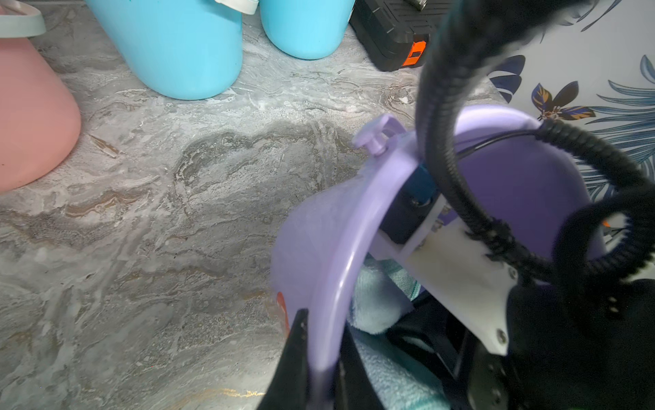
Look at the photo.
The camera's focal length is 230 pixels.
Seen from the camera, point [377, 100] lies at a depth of 43.4 cm.
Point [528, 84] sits 56.3 cm from the camera.
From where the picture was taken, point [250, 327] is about 25.8 cm away.
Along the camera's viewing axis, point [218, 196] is 30.1 cm out.
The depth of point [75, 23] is 34.2 cm.
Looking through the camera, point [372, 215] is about 7.3 cm away.
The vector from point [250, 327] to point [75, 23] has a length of 48.4 cm.
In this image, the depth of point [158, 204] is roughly 28.3 cm.
